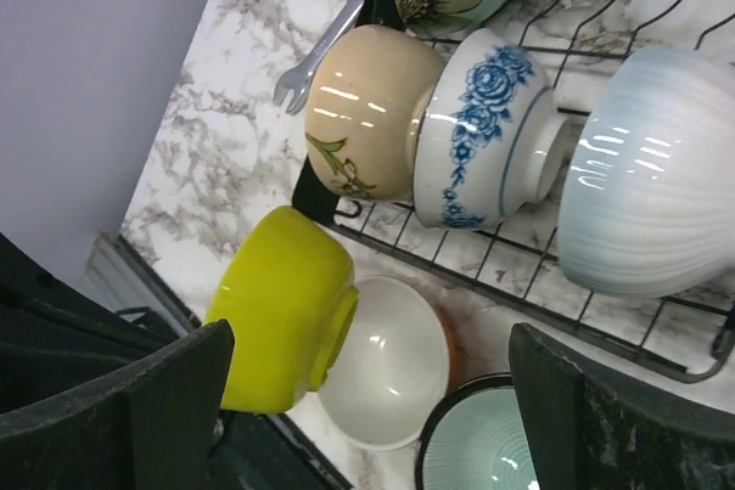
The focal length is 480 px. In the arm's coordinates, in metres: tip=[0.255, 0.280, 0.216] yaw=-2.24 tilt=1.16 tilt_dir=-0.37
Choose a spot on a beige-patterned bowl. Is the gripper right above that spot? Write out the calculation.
Beige-patterned bowl: at (375, 80)
Going straight down, the gripper lands at: (554, 348)
Gap right in the image ≈ -0.054 m
Gap up in the image ≈ 0.151 m
Image right, in the arm's axes = (cos(yaw), sin(yaw)) = (cos(-2.24), sin(-2.24)) = (-0.620, -0.784)
Image up, in the arm's axes = (-sin(yaw), cos(yaw)) = (0.784, -0.620)
Move = gap right · image right + gap up · image up = -0.054 · (-0.620, -0.784) + 0.151 · (0.784, -0.620) = (0.152, -0.051) m
New position = tip + move = (0.255, 0.280) + (0.152, -0.051) = (0.407, 0.229) m
Distance to move = √(0.152² + (-0.051)²) = 0.160 m
Lined up (within 0.02 m)? 0.160 ≥ 0.02, so no
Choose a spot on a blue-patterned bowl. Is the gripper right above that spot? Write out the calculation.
Blue-patterned bowl: at (494, 131)
Going straight down, the gripper lands at: (554, 348)
Gap right in the image ≈ 0.012 m (measured parallel to the ground, though from here the point appears left of the landing spot)
Gap up in the image ≈ 0.103 m
Image right, in the arm's axes = (cos(yaw), sin(yaw)) = (cos(-2.24), sin(-2.24)) = (-0.620, -0.784)
Image up, in the arm's axes = (-sin(yaw), cos(yaw)) = (0.784, -0.620)
Move = gap right · image right + gap up · image up = 0.012 · (-0.620, -0.784) + 0.103 · (0.784, -0.620) = (0.073, -0.073) m
New position = tip + move = (0.255, 0.280) + (0.073, -0.073) = (0.328, 0.207) m
Distance to move = √(0.073² + (-0.073)²) = 0.103 m
Lined up (within 0.02 m)? 0.103 ≥ 0.02, so no
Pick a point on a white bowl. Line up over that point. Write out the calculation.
White bowl: at (665, 202)
Going straight down, the gripper lands at: (554, 348)
Gap right in the image ≈ 0.080 m
Gap up in the image ≈ 0.050 m
Image right, in the arm's axes = (cos(yaw), sin(yaw)) = (cos(-2.24), sin(-2.24)) = (-0.620, -0.784)
Image up, in the arm's axes = (-sin(yaw), cos(yaw)) = (0.784, -0.620)
Move = gap right · image right + gap up · image up = 0.080 · (-0.620, -0.784) + 0.050 · (0.784, -0.620) = (-0.010, -0.094) m
New position = tip + move = (0.255, 0.280) + (-0.010, -0.094) = (0.245, 0.186) m
Distance to move = √((-0.010)² + (-0.094)²) = 0.095 m
Lined up before the move (within 0.02 m)? 0.095 ≥ 0.02, so no
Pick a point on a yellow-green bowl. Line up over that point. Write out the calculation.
Yellow-green bowl: at (286, 296)
Going straight down, the gripper lands at: (554, 348)
Gap right in the image ≈ -0.063 m
Gap up in the image ≈ 0.022 m
Image right, in the arm's axes = (cos(yaw), sin(yaw)) = (cos(-2.24), sin(-2.24)) = (-0.620, -0.784)
Image up, in the arm's axes = (-sin(yaw), cos(yaw)) = (0.784, -0.620)
Move = gap right · image right + gap up · image up = -0.063 · (-0.620, -0.784) + 0.022 · (0.784, -0.620) = (0.056, 0.036) m
New position = tip + move = (0.255, 0.280) + (0.056, 0.036) = (0.311, 0.316) m
Distance to move = √(0.056² + 0.036²) = 0.067 m
Lined up before the move (within 0.02 m)? 0.067 ≥ 0.02, so no
